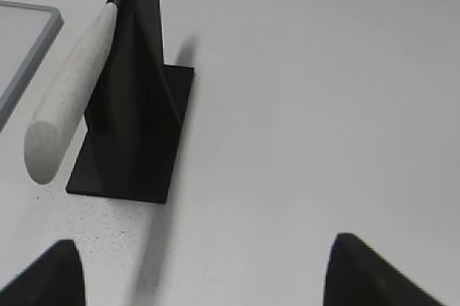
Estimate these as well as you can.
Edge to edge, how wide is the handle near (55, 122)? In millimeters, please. 20 millimeters.
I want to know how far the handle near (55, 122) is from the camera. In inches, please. 9.8 inches.
